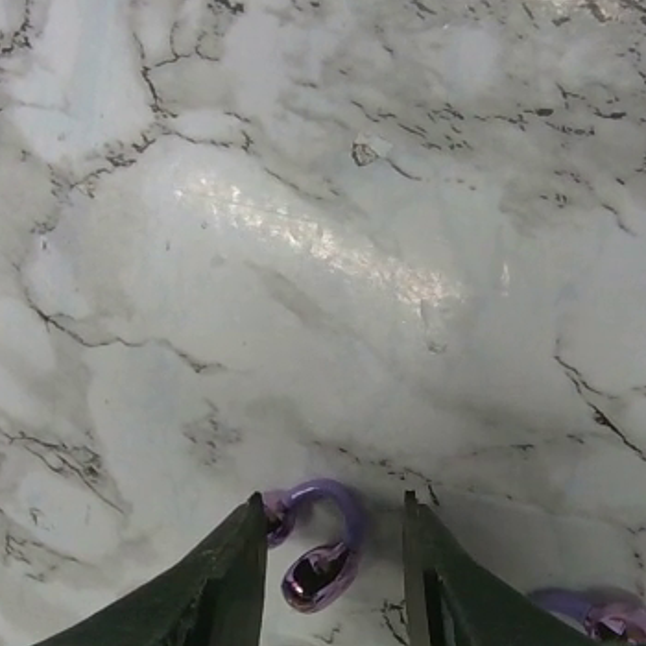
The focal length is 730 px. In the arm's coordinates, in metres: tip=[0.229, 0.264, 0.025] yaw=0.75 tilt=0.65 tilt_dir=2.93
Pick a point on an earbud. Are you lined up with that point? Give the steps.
Earbud: at (323, 573)
Going straight down, the gripper lands at: (354, 499)
Error right in the image ≈ -0.004 m
Error up in the image ≈ -0.014 m
Image right, in the arm's axes = (cos(yaw), sin(yaw)) = (cos(0.75), sin(0.75)) = (0.732, 0.682)
Image up, in the arm's axes = (-sin(yaw), cos(yaw)) = (-0.682, 0.732)
Move = error right × image right + error up × image up = -0.004 × (0.732, 0.682) + (-0.014) × (-0.682, 0.732) = (0.007, -0.013) m
Target = tip + move = (0.229, 0.264) + (0.007, -0.013) = (0.236, 0.251) m
Distance to move = √(0.007² + (-0.013)²) = 0.015 m
Lined up (within 0.02 m)? 0.015 < 0.02, so yes
